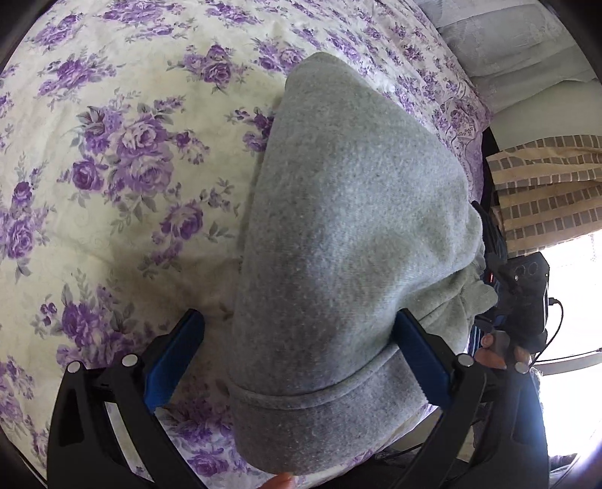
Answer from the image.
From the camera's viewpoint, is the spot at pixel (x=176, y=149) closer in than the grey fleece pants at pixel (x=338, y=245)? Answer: no
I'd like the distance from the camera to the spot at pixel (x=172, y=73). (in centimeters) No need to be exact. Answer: 10 cm
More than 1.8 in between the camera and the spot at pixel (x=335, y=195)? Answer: yes
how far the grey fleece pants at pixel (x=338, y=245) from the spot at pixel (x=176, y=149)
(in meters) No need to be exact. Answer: 0.10 m
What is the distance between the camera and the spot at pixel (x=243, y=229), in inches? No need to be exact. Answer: 5 in
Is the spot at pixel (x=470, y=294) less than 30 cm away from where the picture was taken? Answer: yes
